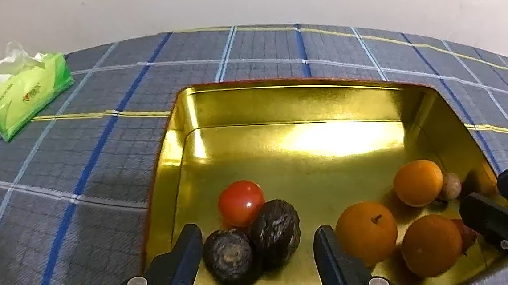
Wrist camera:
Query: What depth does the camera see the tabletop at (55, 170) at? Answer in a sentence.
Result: From where the picture was taken, the tabletop at (55, 170) is about 21.7 centimeters away.
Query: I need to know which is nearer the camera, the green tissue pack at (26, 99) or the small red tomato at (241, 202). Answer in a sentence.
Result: Between the green tissue pack at (26, 99) and the small red tomato at (241, 202), the one more in the foreground is the small red tomato.
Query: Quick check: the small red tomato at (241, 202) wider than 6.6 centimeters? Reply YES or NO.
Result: NO
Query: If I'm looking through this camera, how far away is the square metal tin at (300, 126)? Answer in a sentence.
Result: Relative to the camera, the square metal tin at (300, 126) sits at a depth of 24.5 centimeters.
